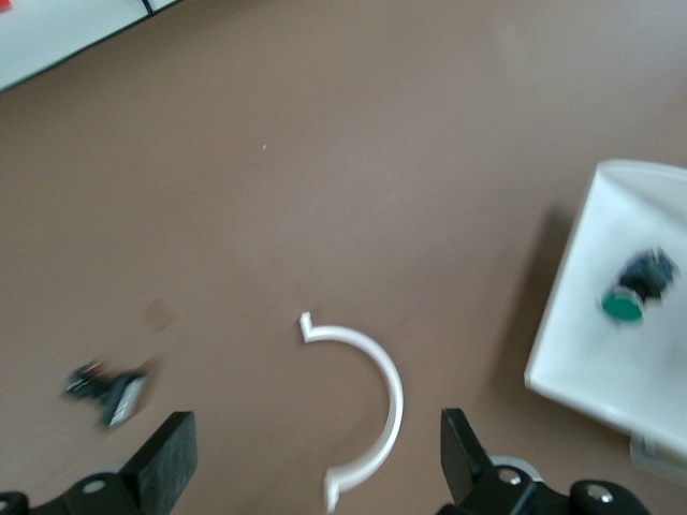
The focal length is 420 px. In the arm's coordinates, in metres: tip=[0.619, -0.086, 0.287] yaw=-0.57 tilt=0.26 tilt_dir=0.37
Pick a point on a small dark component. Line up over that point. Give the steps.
Small dark component: at (118, 392)
Going straight down, the gripper lands at: (297, 352)
Gap right in the picture: about -0.166 m
Gap up in the picture: about -0.029 m
Picture right, in the arm's axes = (cos(yaw), sin(yaw)) = (cos(-0.57), sin(-0.57)) = (0.842, -0.540)
Picture up, in the arm's axes = (-sin(yaw), cos(yaw)) = (0.540, 0.842)
Move = gap right * picture right + gap up * picture up = -0.166 * (0.842, -0.540) + (-0.029) * (0.540, 0.842) = (-0.155, 0.065) m
Goal = tip + move = (0.619, -0.086) + (-0.155, 0.065) = (0.464, -0.021) m
Distance to move = sqrt((-0.155)^2 + 0.065^2) = 0.168 m
Lined up already (within 0.02 m)? 0.168 >= 0.02, so no
